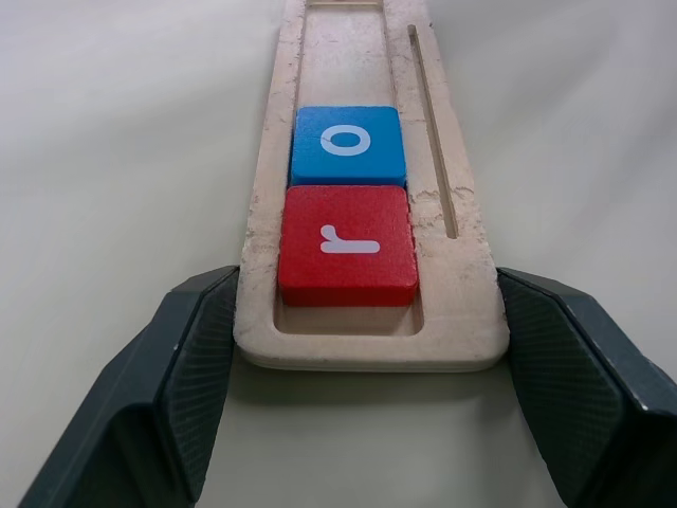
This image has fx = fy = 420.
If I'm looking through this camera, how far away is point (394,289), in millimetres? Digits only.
96
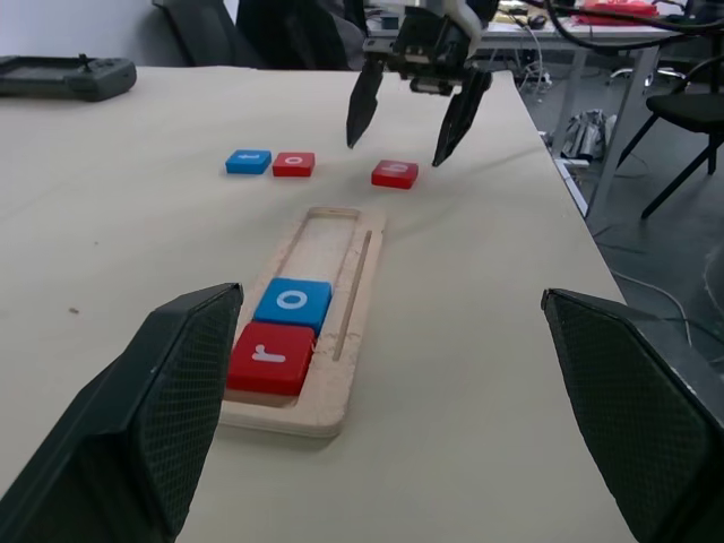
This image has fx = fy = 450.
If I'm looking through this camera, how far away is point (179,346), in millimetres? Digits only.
68
